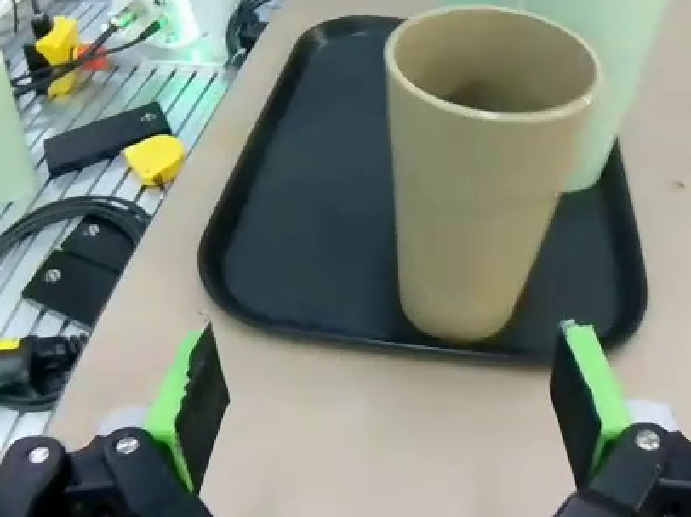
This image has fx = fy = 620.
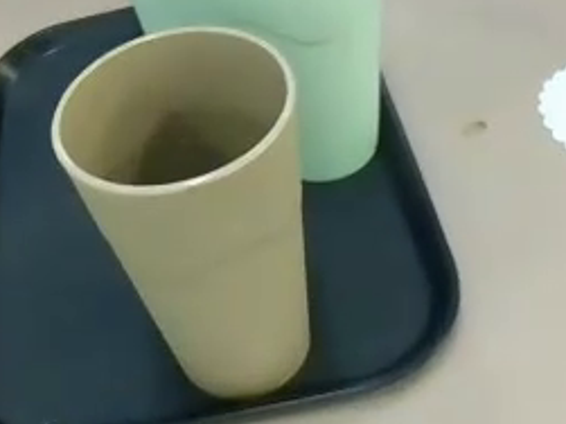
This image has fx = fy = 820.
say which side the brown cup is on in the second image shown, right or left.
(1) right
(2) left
(2) left

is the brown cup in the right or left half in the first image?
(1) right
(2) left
(1) right

